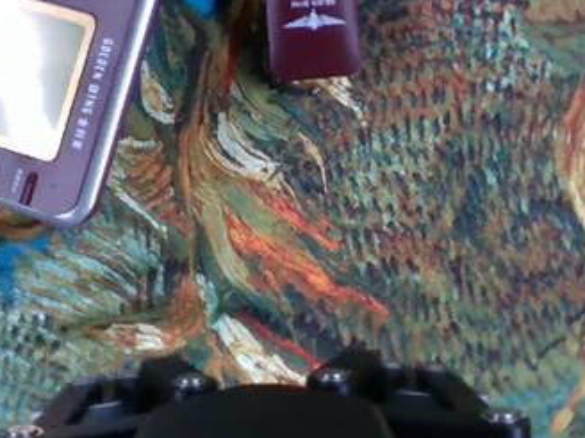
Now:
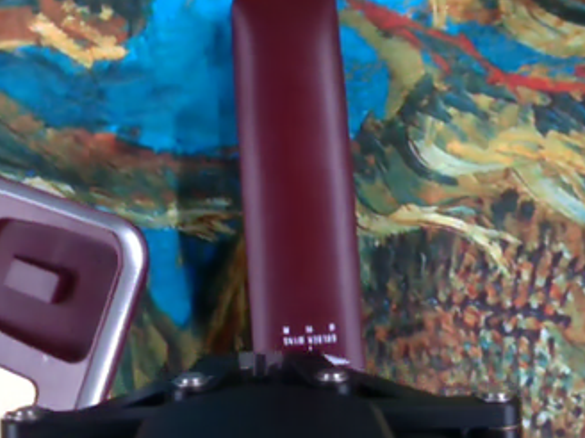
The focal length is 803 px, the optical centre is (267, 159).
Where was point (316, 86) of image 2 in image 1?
out of view
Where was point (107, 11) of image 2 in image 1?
out of view
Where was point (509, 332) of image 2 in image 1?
[477, 14]
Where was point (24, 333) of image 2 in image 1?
out of view
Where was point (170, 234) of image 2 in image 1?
out of view
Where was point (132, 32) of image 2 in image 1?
out of view
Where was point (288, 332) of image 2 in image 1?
out of view
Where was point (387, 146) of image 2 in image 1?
out of view
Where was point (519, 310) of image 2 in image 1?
out of view
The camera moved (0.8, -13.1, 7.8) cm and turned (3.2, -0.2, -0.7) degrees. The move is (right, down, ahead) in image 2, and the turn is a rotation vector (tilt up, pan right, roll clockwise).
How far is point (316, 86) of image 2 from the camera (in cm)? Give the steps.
Same point in image 1: out of view, so can't triangulate
Depth by eye ≈ 34.1 cm
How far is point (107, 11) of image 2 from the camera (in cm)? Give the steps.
Same point in image 1: out of view, so can't triangulate
Depth by eye ≈ 37.7 cm
